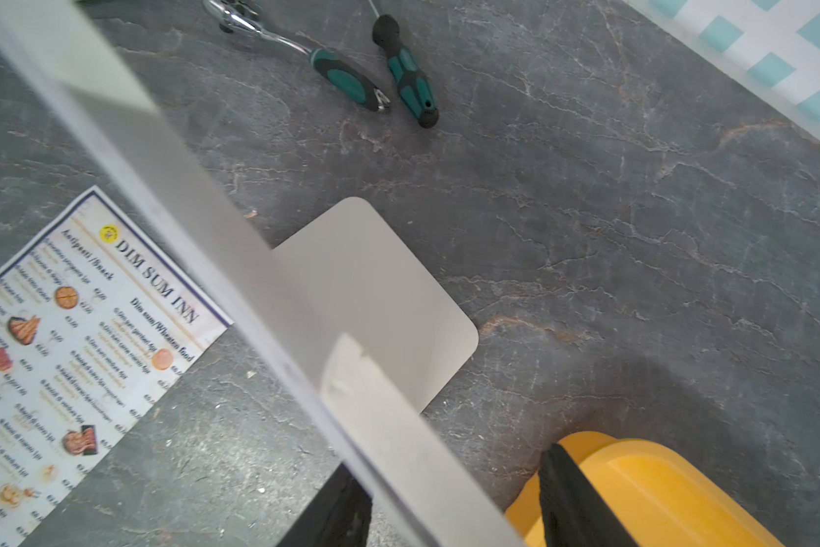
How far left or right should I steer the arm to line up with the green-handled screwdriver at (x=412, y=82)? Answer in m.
Best guess: 0.036 meters to the left.
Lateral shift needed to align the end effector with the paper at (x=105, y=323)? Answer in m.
0.256 meters to the left or so.
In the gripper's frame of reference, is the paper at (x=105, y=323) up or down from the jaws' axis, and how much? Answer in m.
Move 0.041 meters down.
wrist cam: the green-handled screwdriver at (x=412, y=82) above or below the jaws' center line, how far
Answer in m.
Go 0.105 meters up.
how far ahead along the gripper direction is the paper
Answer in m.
About 0.138 meters, forward only.
